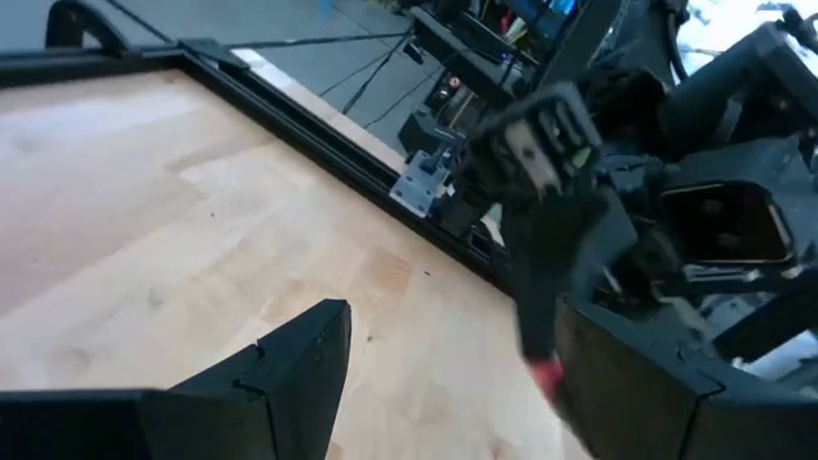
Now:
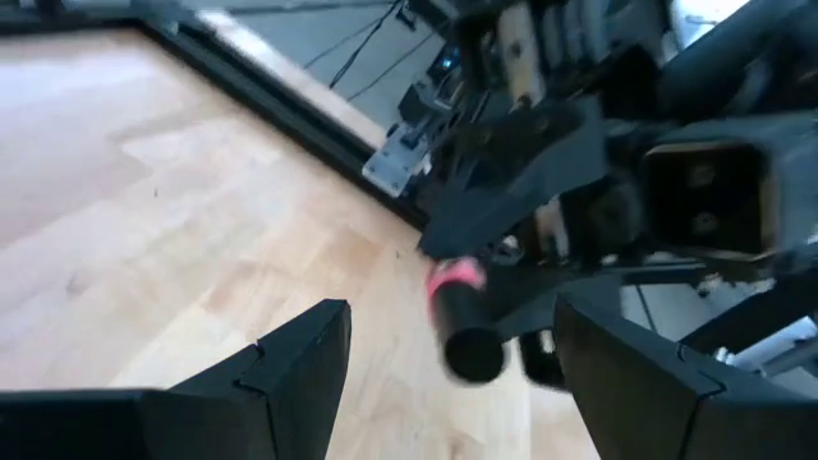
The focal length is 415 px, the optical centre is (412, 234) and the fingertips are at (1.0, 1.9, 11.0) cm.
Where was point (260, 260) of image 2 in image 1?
[307, 277]
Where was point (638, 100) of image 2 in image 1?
[642, 125]
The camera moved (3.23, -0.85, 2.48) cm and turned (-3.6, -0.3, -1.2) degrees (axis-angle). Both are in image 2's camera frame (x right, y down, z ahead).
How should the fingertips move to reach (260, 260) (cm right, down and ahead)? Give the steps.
Same point in image 1: (307, 277)
Lens distortion: small
Without the rotation = (307, 277) rotated by (3.6, 0.3, 1.2) degrees = (309, 249)
Parallax in x = 309 − 260 = 49 px
Pixels from centre = 309 − 412 = -103 px
Depth = (focal length × move right − pixels from centre × move ahead) ÷ parallax = (415 × 3.23 − (-103) × 2.48) ÷ 49 = (1340.45 − (-255.44)) ÷ 49 = 1595.89 ÷ 49 = 32.6 cm
Right of the camera = (x − centre x) × depth ÷ focal length = (260 − 412) × 32.6 ÷ 415 = -11.9 cm
Down from the camera = (y − centre y) × depth ÷ focal length = (260 − 234) × 32.6 ÷ 415 = 2.0 cm
Offset = (right, down, depth) − fingertips = (-11.9, 2.0, 32.6) − (1.0, 1.9, 11.0) = (-12.9, 0.1, 21.6) cm
Between the fingers? no
